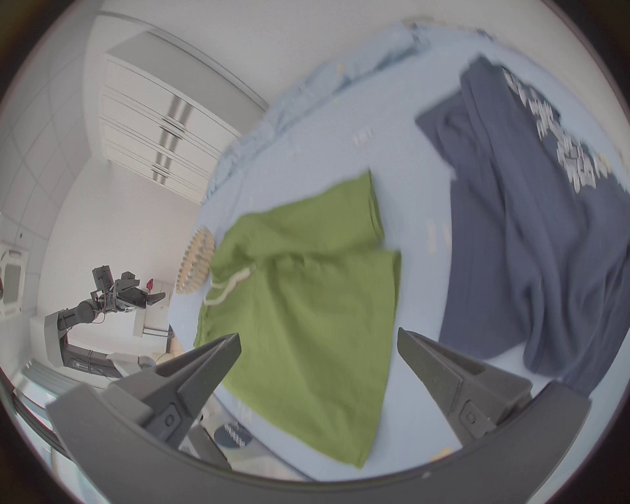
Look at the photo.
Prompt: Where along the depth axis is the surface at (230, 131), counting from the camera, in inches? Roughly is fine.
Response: Roughly 44 in.

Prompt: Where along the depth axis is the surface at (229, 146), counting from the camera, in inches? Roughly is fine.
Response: Roughly 50 in.

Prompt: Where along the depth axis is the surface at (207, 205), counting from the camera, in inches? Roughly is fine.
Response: Roughly 42 in.

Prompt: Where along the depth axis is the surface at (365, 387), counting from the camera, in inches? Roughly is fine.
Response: Roughly 6 in.

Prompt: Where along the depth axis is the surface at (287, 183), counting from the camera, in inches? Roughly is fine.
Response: Roughly 16 in.

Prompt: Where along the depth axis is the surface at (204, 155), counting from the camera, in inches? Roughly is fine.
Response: Roughly 53 in.

